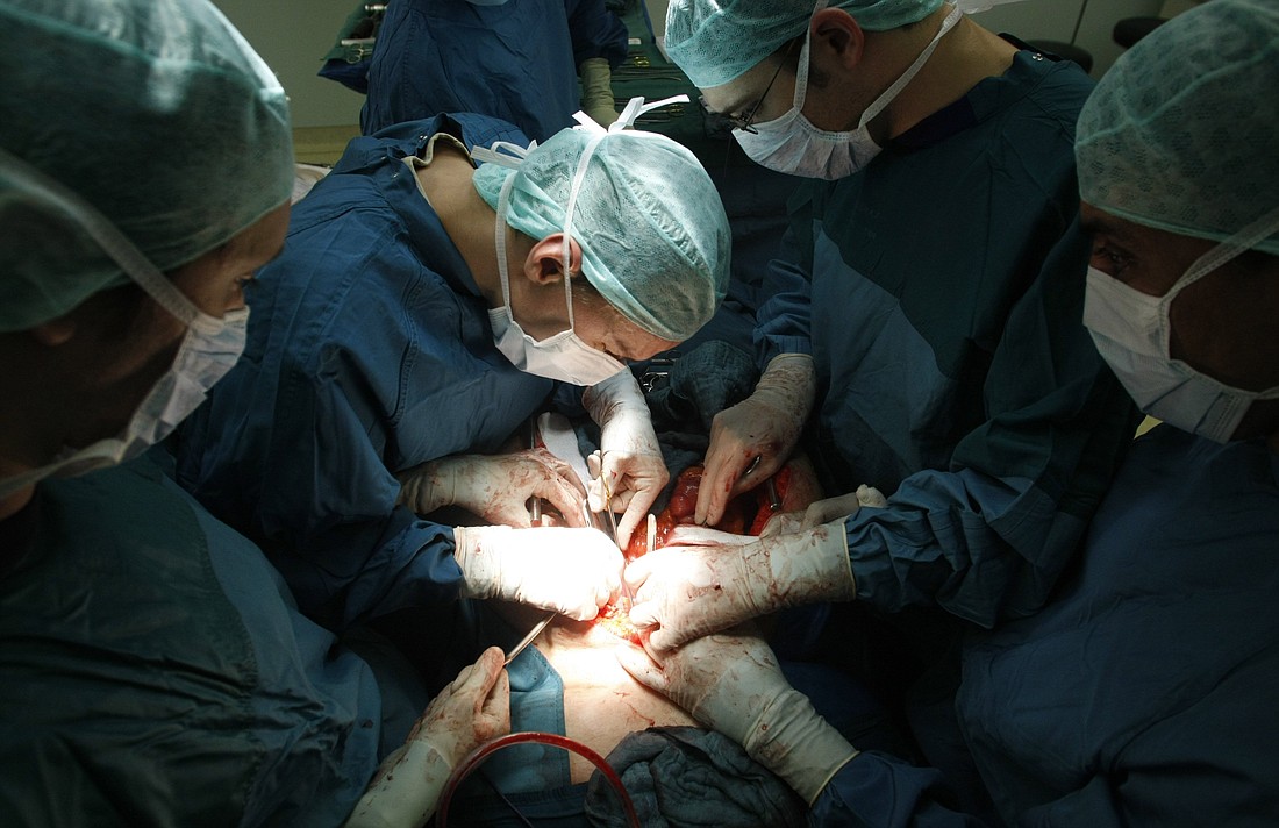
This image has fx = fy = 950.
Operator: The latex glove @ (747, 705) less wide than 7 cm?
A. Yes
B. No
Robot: B. No
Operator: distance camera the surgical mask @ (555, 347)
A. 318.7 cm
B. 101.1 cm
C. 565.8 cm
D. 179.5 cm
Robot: B. 101.1 cm
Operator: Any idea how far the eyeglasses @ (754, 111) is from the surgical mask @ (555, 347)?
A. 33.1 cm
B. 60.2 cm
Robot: A. 33.1 cm
